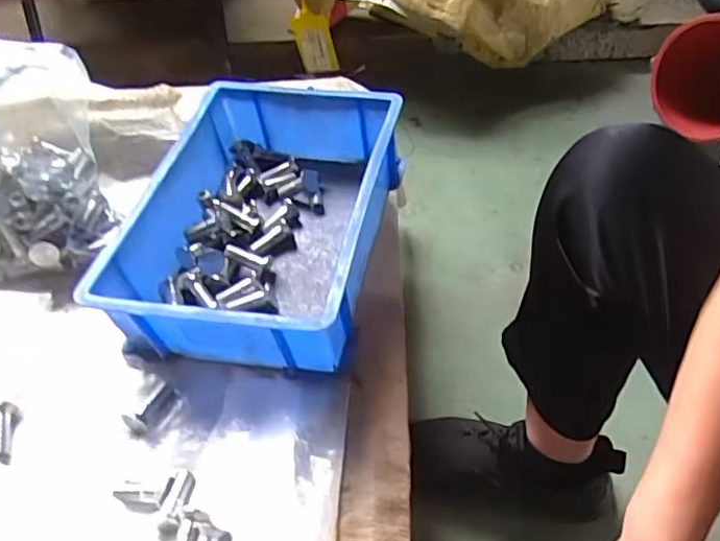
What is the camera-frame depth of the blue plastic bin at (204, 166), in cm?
46.8
